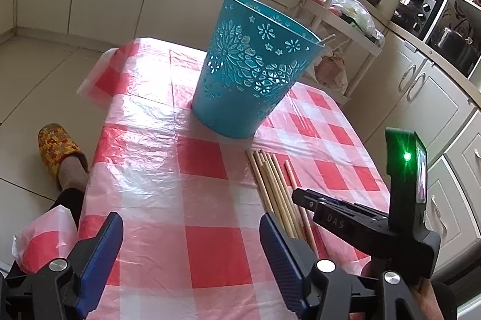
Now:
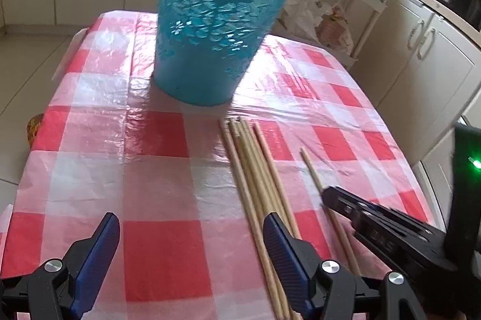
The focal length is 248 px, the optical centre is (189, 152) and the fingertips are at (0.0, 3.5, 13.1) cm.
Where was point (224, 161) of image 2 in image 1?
[252, 184]
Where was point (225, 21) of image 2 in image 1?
[267, 76]
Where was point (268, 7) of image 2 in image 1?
[299, 68]
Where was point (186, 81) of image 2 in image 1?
[223, 117]
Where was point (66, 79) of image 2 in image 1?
[118, 100]
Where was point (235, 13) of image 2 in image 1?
[275, 72]
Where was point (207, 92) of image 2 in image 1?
[239, 127]
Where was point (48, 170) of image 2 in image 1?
[118, 180]
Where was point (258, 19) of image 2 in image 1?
[291, 77]
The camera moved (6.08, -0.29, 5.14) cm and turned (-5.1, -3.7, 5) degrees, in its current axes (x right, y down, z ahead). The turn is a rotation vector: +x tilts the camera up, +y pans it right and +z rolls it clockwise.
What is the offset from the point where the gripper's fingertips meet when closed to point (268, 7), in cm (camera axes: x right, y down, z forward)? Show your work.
Match in image 1: (299, 68)
Lens distortion: too large to triangulate
Depth by eye ≈ 17.2 cm
Right of the camera ≈ 6.5 cm
Down from the camera ≈ -12.0 cm
Offset = (right, down, depth) - fingertips = (6.5, -12.0, 17.2) - (0.0, 3.5, 13.1) = (6.5, -15.5, 4.1) cm
Would the fingertips close on that exact spot? no
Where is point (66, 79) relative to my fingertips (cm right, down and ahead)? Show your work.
Match in image 1: (118, 100)
Lens distortion: too large to triangulate
Depth by eye ≈ 24.3 cm
Right of the camera ≈ -13.7 cm
Down from the camera ≈ -8.1 cm
Offset = (right, down, depth) - fingertips = (-13.7, -8.1, 24.3) - (0.0, 3.5, 13.1) = (-13.7, -11.6, 11.2) cm
Would the fingertips close on that exact spot? no
